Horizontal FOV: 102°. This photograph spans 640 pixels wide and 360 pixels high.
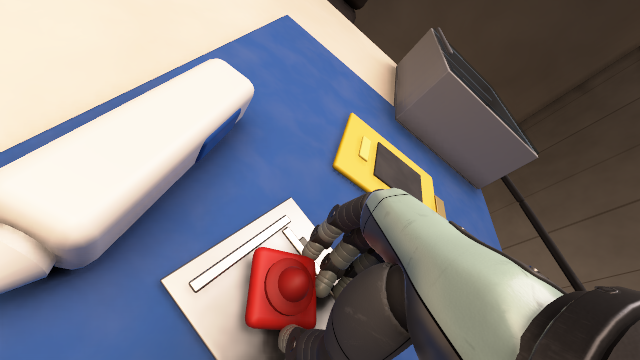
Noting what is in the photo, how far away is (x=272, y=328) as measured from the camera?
0.517ft

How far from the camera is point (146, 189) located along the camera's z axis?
0.13 m

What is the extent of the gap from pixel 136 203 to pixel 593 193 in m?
1.92

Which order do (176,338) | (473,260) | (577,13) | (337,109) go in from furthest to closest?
(577,13) > (337,109) > (176,338) > (473,260)

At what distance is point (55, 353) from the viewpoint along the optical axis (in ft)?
0.37

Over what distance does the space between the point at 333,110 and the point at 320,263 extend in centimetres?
24.1

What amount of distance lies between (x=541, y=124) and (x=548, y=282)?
2389 millimetres

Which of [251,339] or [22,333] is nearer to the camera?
[22,333]

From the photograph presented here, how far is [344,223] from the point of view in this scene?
16.8cm

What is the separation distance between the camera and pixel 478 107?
18.00 inches

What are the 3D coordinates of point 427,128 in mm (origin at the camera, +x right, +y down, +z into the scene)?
(209, -100, 503)

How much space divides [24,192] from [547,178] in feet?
6.94

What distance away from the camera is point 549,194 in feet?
4.98

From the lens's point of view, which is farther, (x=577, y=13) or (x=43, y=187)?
(x=577, y=13)

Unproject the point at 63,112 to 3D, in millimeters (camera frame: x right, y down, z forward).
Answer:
(-174, -46, 176)

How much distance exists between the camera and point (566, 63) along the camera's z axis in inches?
68.36

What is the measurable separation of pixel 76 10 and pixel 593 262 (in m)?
1.81

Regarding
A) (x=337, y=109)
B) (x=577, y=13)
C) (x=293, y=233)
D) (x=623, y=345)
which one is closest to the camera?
(x=623, y=345)

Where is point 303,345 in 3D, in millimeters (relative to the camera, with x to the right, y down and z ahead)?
(-8, 82, 128)

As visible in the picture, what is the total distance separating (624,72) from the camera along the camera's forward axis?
5.172ft

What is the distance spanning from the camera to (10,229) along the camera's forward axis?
0.10 meters

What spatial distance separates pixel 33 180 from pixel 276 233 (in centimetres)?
13.8

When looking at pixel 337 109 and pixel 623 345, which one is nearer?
pixel 623 345
